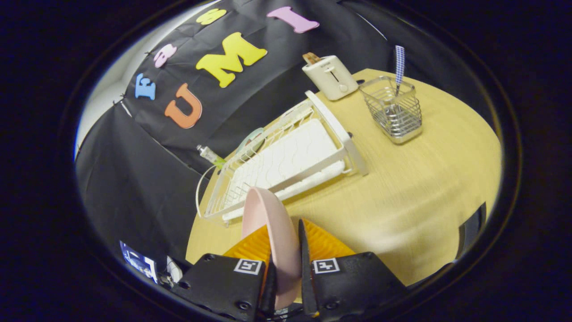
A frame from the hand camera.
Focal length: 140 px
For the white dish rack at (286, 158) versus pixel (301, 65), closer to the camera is the white dish rack at (286, 158).
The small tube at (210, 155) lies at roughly 64 centimeters from the camera.
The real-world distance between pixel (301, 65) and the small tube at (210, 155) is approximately 70 centimeters.
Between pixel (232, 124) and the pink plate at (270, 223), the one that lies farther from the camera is pixel (232, 124).
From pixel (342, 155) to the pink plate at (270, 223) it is 14 centimeters.
